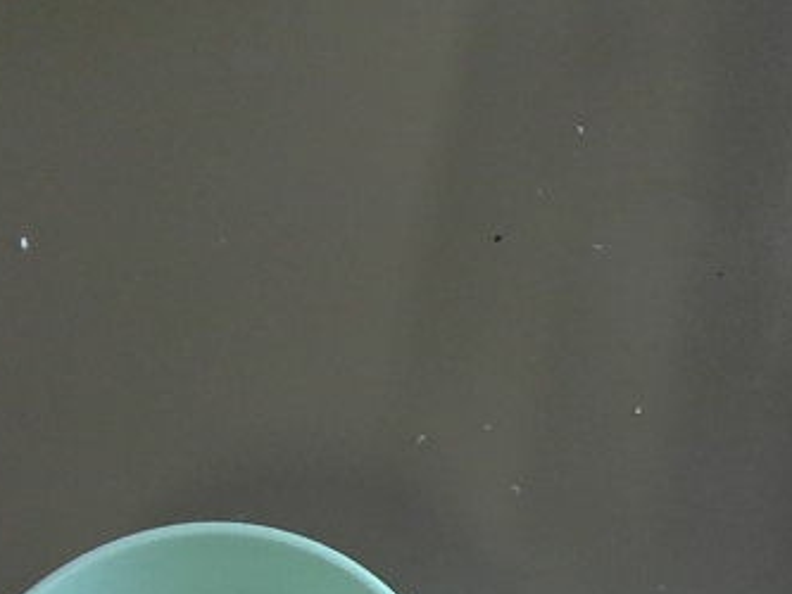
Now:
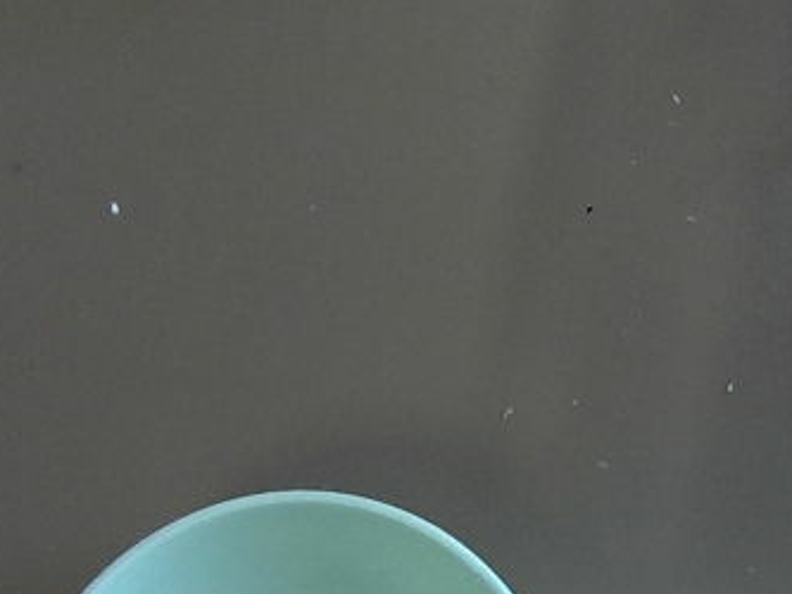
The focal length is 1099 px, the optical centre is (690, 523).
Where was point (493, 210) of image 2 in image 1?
[402, 240]
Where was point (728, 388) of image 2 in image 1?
[636, 411]
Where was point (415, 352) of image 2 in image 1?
[326, 382]
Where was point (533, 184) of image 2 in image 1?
[441, 214]
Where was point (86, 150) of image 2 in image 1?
out of view
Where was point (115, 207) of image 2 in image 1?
[24, 242]
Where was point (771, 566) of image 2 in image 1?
[680, 584]
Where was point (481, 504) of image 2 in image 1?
[394, 530]
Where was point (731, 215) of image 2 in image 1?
[635, 242]
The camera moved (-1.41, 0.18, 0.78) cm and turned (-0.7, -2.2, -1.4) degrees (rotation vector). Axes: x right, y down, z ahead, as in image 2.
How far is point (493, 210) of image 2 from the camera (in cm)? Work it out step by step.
In image 1: (402, 240)
Lens distortion: small
Corrected for the turn = (402, 240) rotated by (0.7, 2.2, 1.4) degrees = (453, 222)
Disparity in x = 453 - 493 = -40 px
Pixels from centre = 453 - 690 = -237 px
Depth = (focal length * move right - pixels from centre * move ahead) / disparity = (1099 * (-1.41) - (-237) * 0.78) / (-40) = (-1549.59 - (-184.86)) / (-40) = -1364.73 / (-40) = 34.1 cm
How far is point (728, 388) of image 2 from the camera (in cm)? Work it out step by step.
In image 1: (636, 411)
Lens distortion: small
Corrected for the turn = (636, 411) rotated by (0.7, 2.2, 1.4) degrees = (681, 397)
Disparity in x = 681 - 728 = -47 px
Pixels from centre = 681 - 690 = -9 px
Depth = (focal length * move right - pixels from centre * move ahead) / disparity = (1099 * (-1.41) - (-9) * 0.78) / (-47) = (-1549.59 - (-7.02)) / (-47) = -1542.57 / (-47) = 32.8 cm
